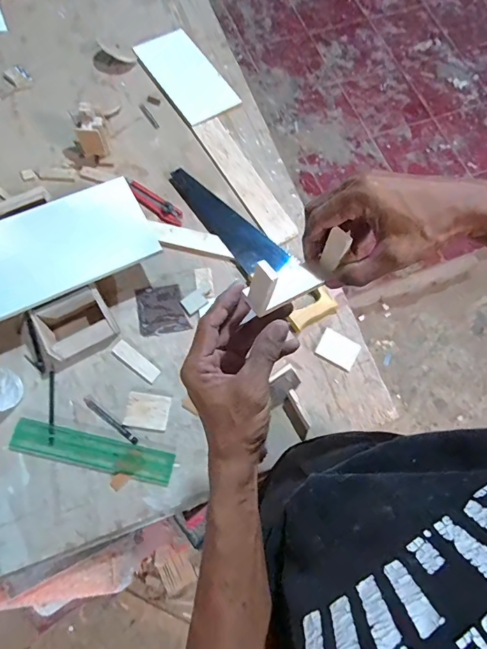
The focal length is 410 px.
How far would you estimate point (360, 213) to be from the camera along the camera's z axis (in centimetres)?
31.9

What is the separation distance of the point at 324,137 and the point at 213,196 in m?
1.071

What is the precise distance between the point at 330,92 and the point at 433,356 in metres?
1.187

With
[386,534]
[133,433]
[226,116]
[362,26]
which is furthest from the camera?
[362,26]

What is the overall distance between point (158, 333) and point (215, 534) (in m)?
0.448

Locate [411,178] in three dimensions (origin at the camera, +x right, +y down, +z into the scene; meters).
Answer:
(0.129, -0.113, 0.317)

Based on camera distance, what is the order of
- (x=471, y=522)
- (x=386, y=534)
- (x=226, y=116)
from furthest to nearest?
1. (x=226, y=116)
2. (x=386, y=534)
3. (x=471, y=522)

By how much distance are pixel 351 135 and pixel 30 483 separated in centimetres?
167.3

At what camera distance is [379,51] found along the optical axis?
6.096ft

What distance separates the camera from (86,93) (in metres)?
0.893

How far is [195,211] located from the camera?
81.3 centimetres

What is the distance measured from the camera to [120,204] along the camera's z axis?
72.8 cm

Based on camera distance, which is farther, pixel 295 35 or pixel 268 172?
pixel 295 35

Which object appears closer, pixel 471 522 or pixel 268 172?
pixel 471 522

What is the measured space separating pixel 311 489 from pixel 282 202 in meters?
0.616

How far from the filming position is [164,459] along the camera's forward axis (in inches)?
26.08

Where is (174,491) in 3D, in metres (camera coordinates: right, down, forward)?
(-0.109, 0.264, 0.649)

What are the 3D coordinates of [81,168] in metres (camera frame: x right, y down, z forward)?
(-0.324, -0.312, 0.822)

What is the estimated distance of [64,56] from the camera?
923 mm

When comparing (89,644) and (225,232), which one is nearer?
(225,232)

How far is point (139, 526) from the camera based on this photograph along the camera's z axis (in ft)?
2.114

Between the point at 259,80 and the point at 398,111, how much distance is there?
618 millimetres

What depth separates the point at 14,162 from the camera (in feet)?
2.693
